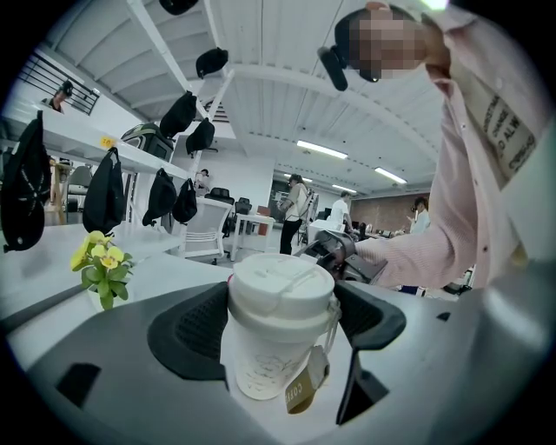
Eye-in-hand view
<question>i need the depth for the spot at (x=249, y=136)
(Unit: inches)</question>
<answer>I'd estimate 131.0 inches.</answer>
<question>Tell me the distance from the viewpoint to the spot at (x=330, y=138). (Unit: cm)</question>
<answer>Its depth is about 282.6 centimeters.</answer>
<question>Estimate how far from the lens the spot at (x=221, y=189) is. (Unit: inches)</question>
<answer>Roughly 86.4 inches.</answer>
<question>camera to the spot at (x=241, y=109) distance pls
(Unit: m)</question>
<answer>Roughly 2.289 meters from the viewpoint.</answer>
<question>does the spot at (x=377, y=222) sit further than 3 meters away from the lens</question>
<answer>Yes</answer>
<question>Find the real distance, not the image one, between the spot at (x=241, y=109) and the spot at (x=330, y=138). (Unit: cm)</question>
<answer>roughly 217.4 centimeters</answer>
